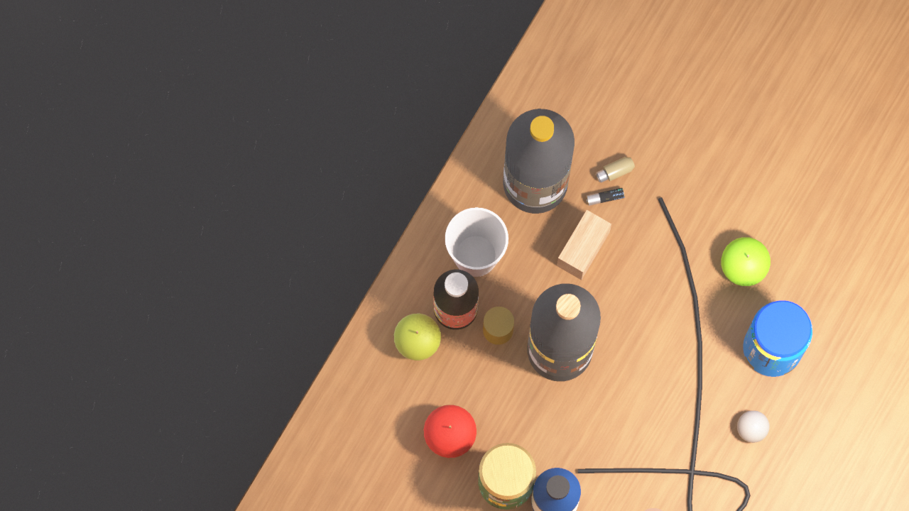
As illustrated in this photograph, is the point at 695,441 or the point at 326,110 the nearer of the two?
the point at 695,441

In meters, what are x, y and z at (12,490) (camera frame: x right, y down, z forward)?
(-0.680, 0.362, 5.390)

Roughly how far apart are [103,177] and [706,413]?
125.0cm

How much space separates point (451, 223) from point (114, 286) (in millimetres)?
999

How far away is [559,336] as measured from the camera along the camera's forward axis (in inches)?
174.44

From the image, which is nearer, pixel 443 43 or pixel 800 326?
pixel 800 326

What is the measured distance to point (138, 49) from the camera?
18.148 ft

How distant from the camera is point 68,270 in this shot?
17.912ft

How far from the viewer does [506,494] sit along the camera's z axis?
4.539 metres

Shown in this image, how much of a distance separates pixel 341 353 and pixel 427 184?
846mm

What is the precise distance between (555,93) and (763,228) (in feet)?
1.101

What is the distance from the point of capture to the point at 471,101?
5.517 m

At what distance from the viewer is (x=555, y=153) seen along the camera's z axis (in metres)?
4.476

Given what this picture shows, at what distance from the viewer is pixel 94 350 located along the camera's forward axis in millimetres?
5434

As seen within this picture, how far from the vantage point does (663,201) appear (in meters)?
4.726

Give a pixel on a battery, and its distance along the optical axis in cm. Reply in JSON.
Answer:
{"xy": [605, 196], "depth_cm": 471.7}

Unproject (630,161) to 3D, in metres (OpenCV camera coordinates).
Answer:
(0.238, -0.127, 4.722)

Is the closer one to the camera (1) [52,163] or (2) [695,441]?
(2) [695,441]
